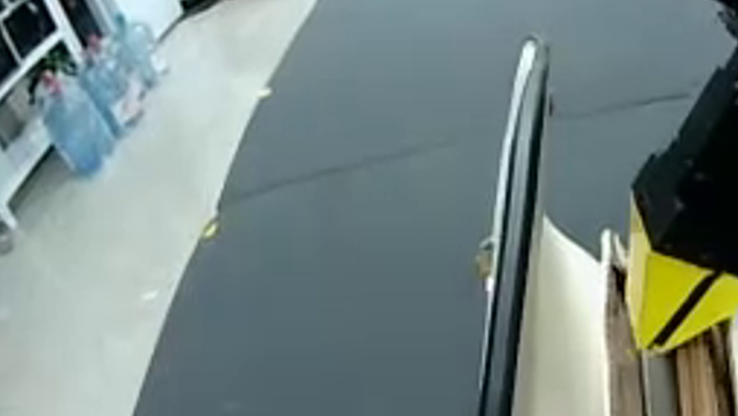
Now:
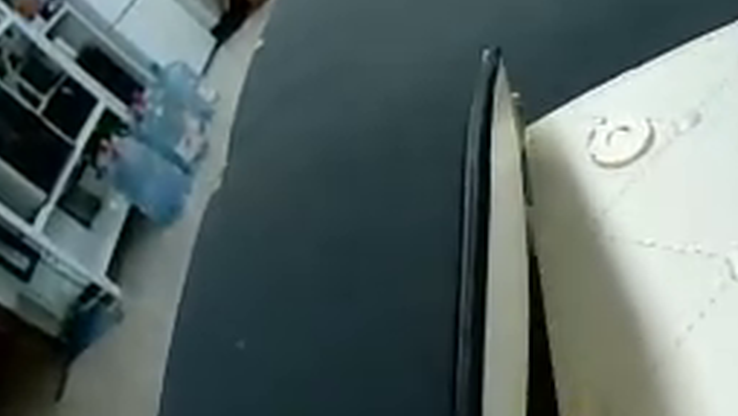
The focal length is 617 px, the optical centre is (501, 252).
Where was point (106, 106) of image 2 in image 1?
[62, 38]
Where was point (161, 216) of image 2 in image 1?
[78, 167]
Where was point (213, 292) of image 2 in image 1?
[196, 337]
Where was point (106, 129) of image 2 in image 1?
[54, 61]
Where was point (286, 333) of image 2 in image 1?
[275, 408]
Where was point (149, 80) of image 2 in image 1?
[110, 29]
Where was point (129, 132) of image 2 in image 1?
[75, 73]
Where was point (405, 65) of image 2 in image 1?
[416, 201]
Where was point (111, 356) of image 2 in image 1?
out of view
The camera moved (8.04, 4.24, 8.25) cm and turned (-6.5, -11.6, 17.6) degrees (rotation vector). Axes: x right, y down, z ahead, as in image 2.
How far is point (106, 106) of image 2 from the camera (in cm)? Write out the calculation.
In image 1: (62, 38)
Lens distortion: too large to triangulate
Depth ≈ 336.0 cm
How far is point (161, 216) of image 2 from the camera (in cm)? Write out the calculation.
In image 1: (78, 167)
Lens distortion: too large to triangulate
Depth ≈ 307.8 cm
